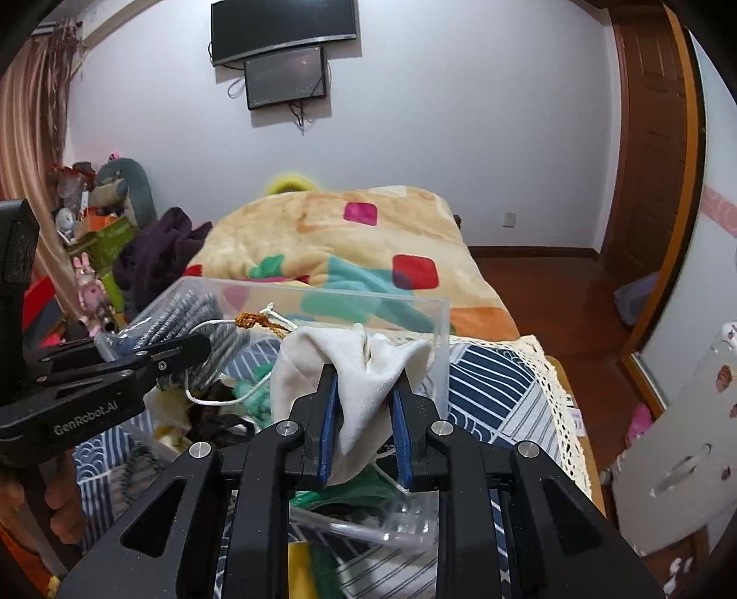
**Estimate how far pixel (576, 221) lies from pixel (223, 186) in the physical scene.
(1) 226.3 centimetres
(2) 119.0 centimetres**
(1)

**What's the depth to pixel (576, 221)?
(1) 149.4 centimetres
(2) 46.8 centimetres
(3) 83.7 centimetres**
(1)

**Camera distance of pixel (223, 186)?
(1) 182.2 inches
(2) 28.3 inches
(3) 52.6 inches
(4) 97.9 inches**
(3)

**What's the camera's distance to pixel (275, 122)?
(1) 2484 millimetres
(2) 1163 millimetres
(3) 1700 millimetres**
(2)

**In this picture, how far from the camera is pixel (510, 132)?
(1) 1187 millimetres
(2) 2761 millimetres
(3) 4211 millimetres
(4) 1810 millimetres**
(1)

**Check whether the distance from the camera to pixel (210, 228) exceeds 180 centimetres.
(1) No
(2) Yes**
(1)

